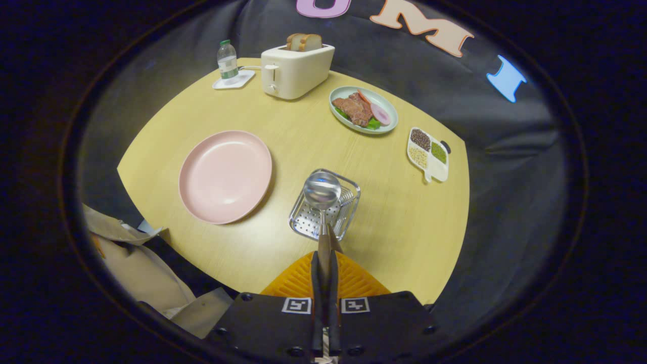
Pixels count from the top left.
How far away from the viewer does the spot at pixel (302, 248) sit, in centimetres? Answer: Approx. 29.5 centimetres
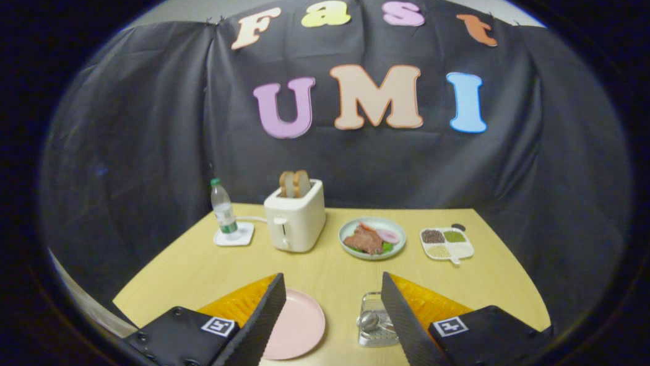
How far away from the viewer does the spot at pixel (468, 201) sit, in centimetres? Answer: Approx. 75.8 centimetres
